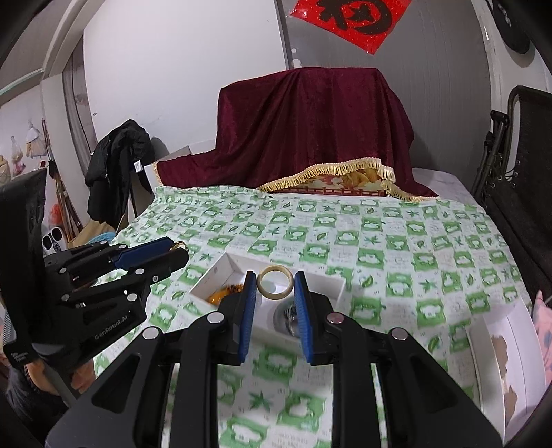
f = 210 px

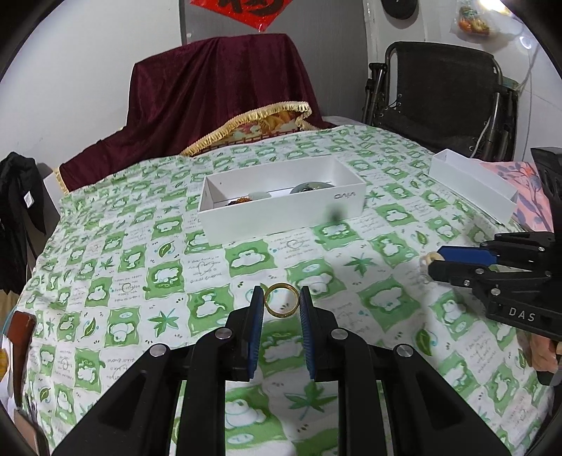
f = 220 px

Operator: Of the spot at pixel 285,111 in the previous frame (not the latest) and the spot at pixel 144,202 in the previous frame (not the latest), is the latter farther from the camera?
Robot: Yes
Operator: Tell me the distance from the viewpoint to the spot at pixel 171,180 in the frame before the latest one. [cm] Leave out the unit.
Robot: 61.7
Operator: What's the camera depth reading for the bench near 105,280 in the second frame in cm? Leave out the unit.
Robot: 19.2
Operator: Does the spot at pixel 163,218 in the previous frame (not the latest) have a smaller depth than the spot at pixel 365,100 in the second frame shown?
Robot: Yes
